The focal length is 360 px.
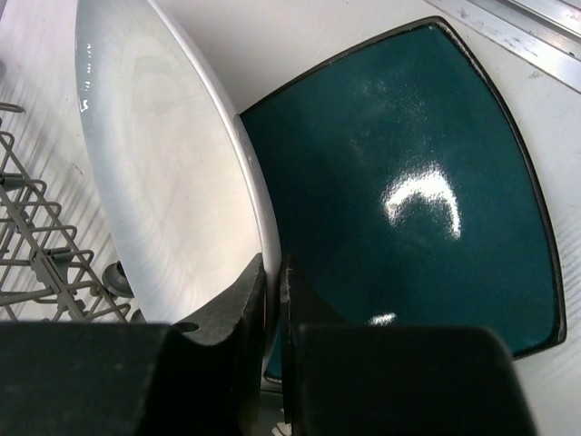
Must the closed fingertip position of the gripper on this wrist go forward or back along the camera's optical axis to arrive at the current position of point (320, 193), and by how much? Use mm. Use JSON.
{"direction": "forward", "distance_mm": 69}

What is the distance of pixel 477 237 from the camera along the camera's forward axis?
0.175 m

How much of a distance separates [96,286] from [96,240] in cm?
7.8

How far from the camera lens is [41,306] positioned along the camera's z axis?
38.1 centimetres

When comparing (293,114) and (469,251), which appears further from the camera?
(293,114)

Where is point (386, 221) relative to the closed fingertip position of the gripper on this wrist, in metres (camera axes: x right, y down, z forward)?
(0.060, -0.018, 0.050)

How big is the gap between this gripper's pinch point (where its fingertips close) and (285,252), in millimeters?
83

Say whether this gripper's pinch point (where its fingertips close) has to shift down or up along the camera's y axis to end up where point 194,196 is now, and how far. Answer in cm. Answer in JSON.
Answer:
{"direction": "up", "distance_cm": 3.3}

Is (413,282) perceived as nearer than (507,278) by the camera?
No

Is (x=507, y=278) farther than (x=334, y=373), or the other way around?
(x=507, y=278)

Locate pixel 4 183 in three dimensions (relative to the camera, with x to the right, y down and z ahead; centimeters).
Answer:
(-23.2, -3.3, 28.4)

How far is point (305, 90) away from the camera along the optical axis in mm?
213

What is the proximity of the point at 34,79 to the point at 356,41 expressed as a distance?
1.196ft

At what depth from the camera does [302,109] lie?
0.708 ft

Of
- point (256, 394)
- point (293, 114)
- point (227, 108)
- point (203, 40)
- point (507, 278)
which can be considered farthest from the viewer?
point (203, 40)

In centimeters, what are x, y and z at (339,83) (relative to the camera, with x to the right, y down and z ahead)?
(2.8, -8.0, 20.2)

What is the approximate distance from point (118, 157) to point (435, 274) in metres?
0.246

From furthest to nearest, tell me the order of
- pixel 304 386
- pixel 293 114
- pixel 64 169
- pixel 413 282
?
pixel 64 169
pixel 293 114
pixel 413 282
pixel 304 386

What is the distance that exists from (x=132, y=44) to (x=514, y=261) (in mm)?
259

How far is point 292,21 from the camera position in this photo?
238 mm

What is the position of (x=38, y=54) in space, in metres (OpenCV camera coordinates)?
(-0.273, -0.183, 0.381)

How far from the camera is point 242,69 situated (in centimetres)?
25.7

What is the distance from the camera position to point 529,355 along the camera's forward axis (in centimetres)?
16.3

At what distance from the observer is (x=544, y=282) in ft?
0.523

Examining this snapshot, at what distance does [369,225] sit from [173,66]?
0.148m

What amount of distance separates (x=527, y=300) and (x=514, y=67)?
0.116 meters

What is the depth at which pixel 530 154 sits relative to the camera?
176 mm
